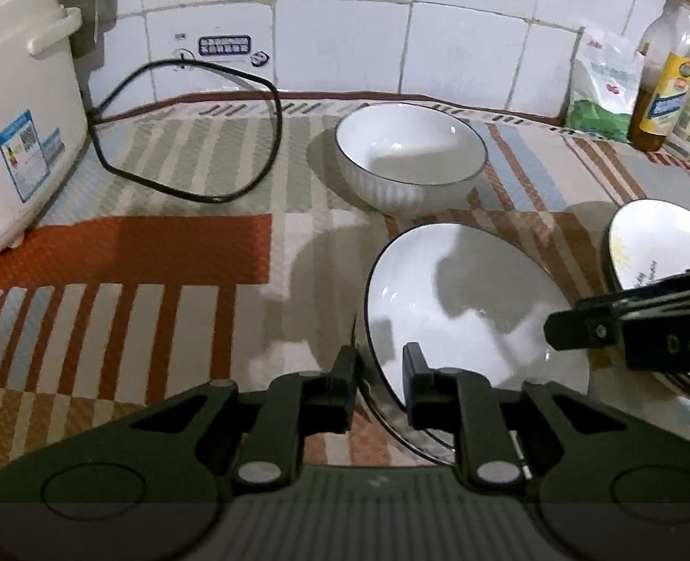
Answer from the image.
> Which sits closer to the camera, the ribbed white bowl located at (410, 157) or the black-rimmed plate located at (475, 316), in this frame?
the black-rimmed plate
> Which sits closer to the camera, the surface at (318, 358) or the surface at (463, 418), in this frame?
the surface at (463, 418)
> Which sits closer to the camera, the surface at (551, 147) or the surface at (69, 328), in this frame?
the surface at (69, 328)
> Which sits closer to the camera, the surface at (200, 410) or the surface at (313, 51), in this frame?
the surface at (200, 410)
